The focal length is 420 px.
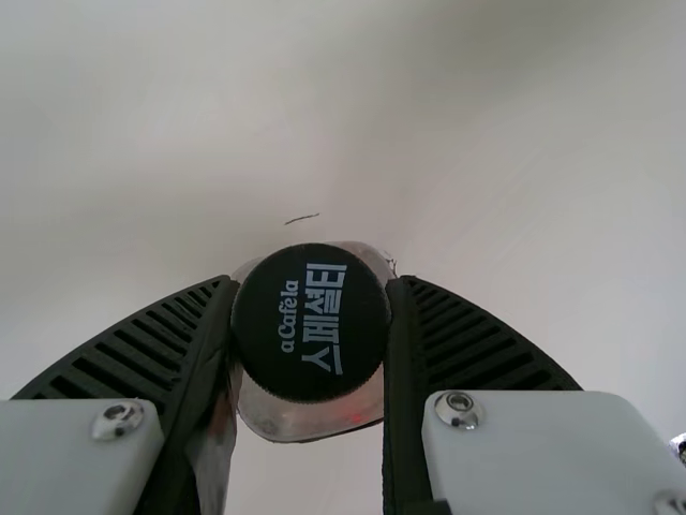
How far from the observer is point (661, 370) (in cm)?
27.7

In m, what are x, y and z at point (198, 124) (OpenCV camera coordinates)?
(-0.100, -0.087, 0.288)

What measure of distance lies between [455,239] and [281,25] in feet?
0.635

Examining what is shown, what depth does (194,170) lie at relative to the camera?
285 mm

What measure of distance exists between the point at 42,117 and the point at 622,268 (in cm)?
41.2

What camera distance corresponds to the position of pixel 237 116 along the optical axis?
28.8cm

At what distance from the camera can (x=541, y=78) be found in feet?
0.961

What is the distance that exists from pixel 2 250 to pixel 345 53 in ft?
0.886

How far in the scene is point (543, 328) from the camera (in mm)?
278

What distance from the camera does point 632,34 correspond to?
0.972 ft

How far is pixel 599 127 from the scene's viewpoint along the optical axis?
0.290m

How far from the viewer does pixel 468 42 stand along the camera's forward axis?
29.5 centimetres

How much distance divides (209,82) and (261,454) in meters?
0.253

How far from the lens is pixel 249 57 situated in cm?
29.2

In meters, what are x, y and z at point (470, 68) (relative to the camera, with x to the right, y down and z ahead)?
(0.089, -0.129, 0.293)

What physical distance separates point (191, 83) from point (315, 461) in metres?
0.269

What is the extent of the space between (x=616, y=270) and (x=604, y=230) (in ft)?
0.095

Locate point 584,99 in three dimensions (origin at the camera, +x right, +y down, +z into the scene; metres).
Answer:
(0.170, -0.107, 0.292)
